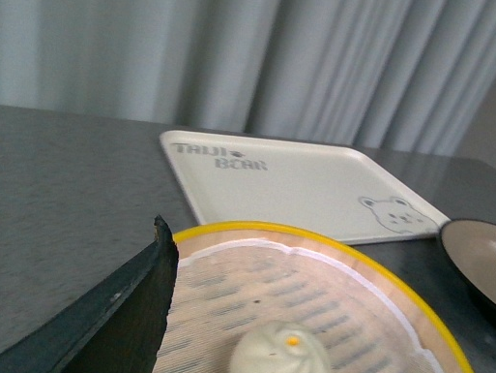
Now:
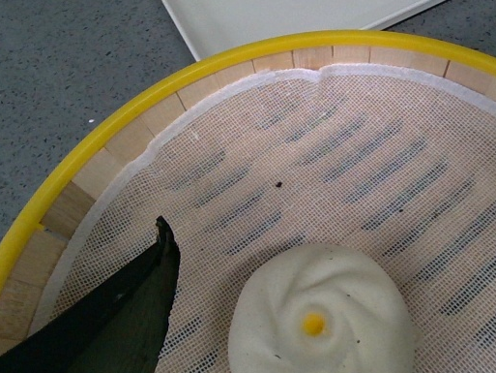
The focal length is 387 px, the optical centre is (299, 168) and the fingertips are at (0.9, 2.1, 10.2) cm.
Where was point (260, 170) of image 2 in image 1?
[246, 291]
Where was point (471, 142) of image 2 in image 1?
[362, 308]
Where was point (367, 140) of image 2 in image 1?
[308, 294]
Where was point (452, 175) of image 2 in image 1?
[352, 322]
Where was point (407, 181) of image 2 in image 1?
[328, 319]
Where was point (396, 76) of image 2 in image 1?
[329, 263]
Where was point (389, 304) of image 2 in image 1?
[325, 353]
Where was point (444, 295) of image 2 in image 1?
out of view
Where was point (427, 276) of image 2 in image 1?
[336, 366]
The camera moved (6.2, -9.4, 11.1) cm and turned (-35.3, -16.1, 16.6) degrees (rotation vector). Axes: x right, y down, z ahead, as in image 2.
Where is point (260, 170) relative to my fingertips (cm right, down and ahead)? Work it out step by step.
In image 1: (246, 291)
Lens distortion: small
With the camera's turn undone = (246, 291) rotated by (35.3, 16.1, -16.6) degrees = (359, 40)
Parallax in y = 40 − 170 = -130 px
Pixels from centre = 40 − 168 = -128 px
Depth = (focal length × move down − pixels from centre × move ahead) / parallax = (387 × (-9.4) − (-128) × 11.1) / (-130) = (-3637.8 − (-1420.8)) / (-130) = -2217 / (-130) = 17.1 cm
Right of the camera = (x − centre x) × depth / focal length = (260 − 299) × 17.1 / 387 = -1.7 cm
Down from the camera = (y − centre y) × depth / focal length = (170 − 168) × 17.1 / 387 = 0.1 cm
From the fingertips = (right, down, depth) − fingertips = (-1.7, 0.1, 17.1) − (0.9, 2.1, 10.2) = (-2.6, -2.0, 6.9) cm
Would the fingertips close on that exact spot? no
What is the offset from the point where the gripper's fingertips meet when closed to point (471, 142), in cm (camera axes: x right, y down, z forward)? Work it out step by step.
In image 1: (362, 308)
Lens distortion: small
With the camera's turn undone = (362, 308) rotated by (35.3, 16.1, -16.6) degrees = (488, 20)
Parallax in y = 20 − 142 = -122 px
Pixels from centre = 20 − 168 = -148 px
Depth = (focal length × move down − pixels from centre × move ahead) / parallax = (387 × (-9.4) − (-148) × 11.1) / (-122) = (-3637.8 − (-1642.8)) / (-122) = -1995 / (-122) = 16.4 cm
Right of the camera = (x − centre x) × depth / focal length = (471 − 299) × 16.4 / 387 = 7.3 cm
Down from the camera = (y − centre y) × depth / focal length = (142 − 168) × 16.4 / 387 = -1.1 cm
From the fingertips = (right, down, depth) − fingertips = (7.3, -1.1, 16.4) − (0.9, 2.1, 10.2) = (6.4, -3.2, 6.2) cm
Would the fingertips close on that exact spot? no
